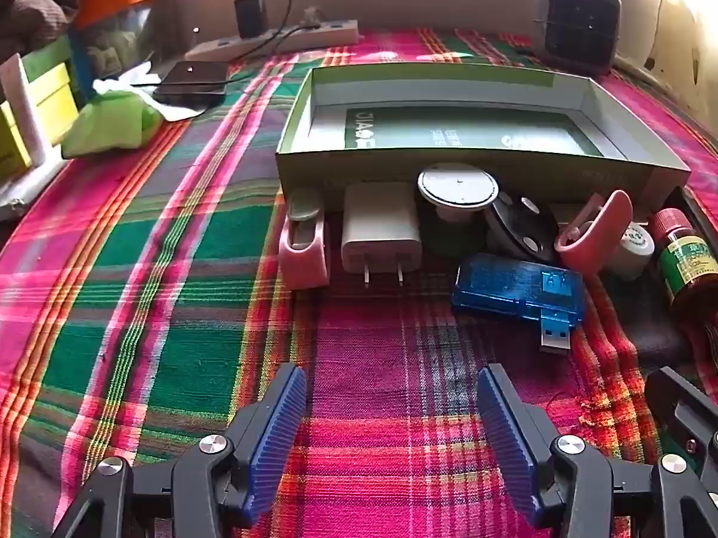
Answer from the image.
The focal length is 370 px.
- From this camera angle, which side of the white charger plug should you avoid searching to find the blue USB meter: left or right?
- Left
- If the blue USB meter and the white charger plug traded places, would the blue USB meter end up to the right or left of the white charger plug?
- Left
